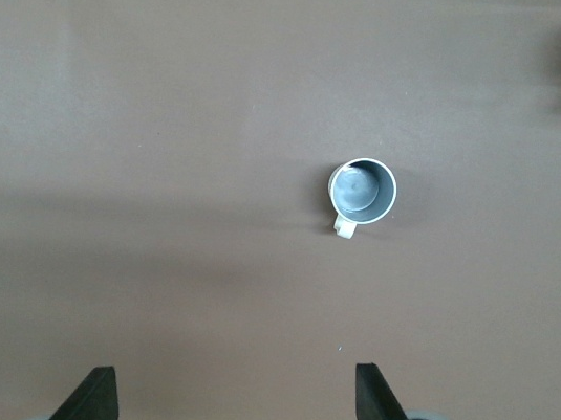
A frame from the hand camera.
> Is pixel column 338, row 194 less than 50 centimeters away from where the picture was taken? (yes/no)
No.
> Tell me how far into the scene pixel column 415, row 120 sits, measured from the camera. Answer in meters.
0.604 meters.
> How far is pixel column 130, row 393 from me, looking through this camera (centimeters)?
67.8 centimeters.
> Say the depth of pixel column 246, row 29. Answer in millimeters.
603 millimeters.
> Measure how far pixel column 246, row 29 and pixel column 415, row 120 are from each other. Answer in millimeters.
282 millimeters.
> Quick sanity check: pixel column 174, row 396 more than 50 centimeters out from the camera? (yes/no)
Yes.
